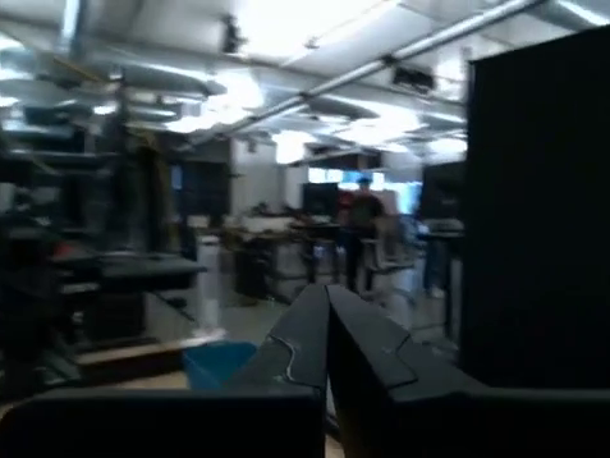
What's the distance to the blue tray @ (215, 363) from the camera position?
The blue tray @ (215, 363) sits about 0.70 m away.
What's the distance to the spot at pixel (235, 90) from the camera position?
The spot at pixel (235, 90) sits about 4.87 m away.
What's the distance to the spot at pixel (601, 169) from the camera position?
The spot at pixel (601, 169) sits about 1.15 m away.
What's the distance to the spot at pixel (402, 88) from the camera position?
The spot at pixel (402, 88) sits about 5.20 m away.
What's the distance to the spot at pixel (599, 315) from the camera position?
The spot at pixel (599, 315) sits about 1.16 m away.
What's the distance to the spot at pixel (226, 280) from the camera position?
The spot at pixel (226, 280) sits about 5.13 m away.
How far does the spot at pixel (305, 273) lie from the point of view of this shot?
The spot at pixel (305, 273) sits about 5.27 m away.
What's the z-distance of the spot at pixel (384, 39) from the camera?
Maybe 4.30 m.
